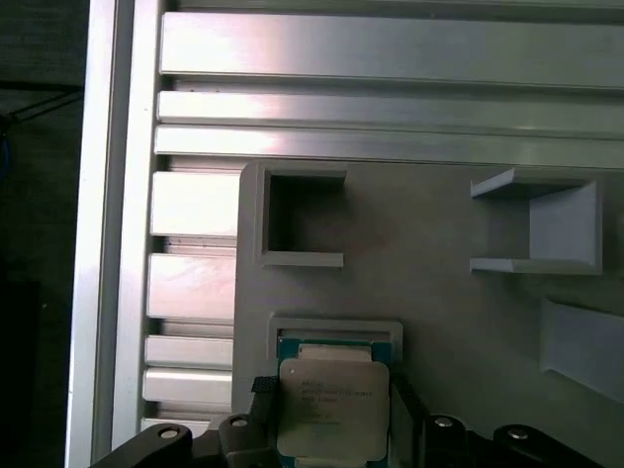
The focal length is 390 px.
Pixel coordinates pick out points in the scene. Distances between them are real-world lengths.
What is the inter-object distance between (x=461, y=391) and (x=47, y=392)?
1191 millimetres

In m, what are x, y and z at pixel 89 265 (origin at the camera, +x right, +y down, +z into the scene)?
(-0.109, 0.015, 0.189)

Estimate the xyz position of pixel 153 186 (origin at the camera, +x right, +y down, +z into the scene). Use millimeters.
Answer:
(-77, -23, 191)

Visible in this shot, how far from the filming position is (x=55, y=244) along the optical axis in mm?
1042

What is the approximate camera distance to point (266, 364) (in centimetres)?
17.8

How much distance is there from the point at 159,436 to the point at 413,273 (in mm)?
122

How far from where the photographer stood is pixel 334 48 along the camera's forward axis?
0.192 meters

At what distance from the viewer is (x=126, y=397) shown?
187mm

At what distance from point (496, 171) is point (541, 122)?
1.43 inches

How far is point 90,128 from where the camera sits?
19.2cm

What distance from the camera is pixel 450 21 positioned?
7.54 inches

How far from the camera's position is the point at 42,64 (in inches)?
42.56

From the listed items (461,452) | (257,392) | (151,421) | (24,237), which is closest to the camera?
(461,452)

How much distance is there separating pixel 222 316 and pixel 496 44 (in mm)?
188

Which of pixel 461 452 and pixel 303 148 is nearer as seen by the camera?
pixel 461 452

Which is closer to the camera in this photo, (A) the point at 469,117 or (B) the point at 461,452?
(B) the point at 461,452

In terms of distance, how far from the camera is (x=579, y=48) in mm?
190
